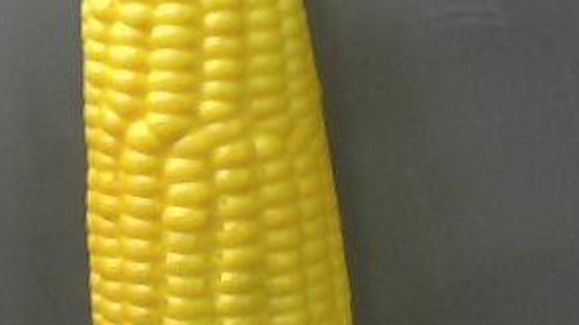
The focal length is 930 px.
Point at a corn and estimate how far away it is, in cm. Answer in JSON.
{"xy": [214, 229], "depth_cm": 15.3}
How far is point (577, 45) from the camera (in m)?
0.189
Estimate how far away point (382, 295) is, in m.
0.200
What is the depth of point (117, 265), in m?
0.160
